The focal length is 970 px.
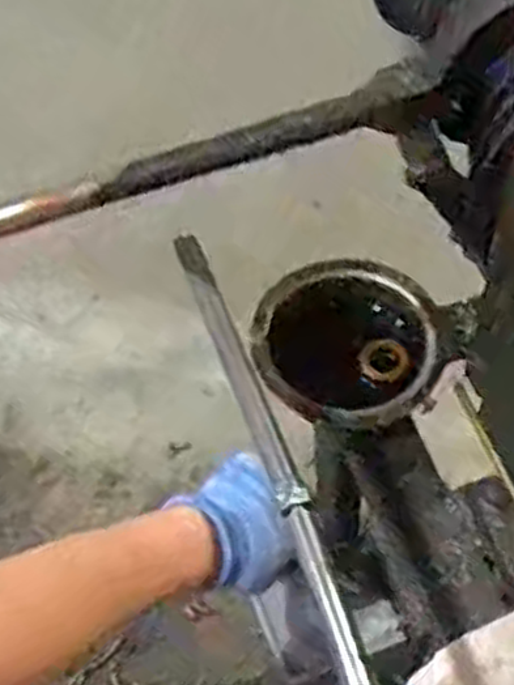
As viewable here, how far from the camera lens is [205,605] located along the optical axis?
4.577 feet

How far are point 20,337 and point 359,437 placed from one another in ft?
3.262

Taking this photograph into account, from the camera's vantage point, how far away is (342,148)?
1.661 metres

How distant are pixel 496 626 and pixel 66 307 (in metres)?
1.101

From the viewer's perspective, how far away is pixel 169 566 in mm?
525

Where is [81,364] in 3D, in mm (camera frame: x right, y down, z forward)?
(-283, 42, 1657)

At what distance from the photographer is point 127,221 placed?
1543 mm

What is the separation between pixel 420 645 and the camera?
2.175 ft

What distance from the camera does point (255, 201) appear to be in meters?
1.622

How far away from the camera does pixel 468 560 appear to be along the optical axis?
65.7 cm

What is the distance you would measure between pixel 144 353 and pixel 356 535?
1037mm

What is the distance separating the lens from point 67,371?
1654 millimetres

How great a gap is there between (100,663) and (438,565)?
79.0cm

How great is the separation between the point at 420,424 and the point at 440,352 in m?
0.051

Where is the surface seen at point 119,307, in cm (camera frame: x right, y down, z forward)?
(-21.7, -4.9, 163.7)

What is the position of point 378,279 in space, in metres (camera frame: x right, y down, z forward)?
(0.090, -0.045, 0.720)

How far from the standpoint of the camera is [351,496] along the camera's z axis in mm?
683
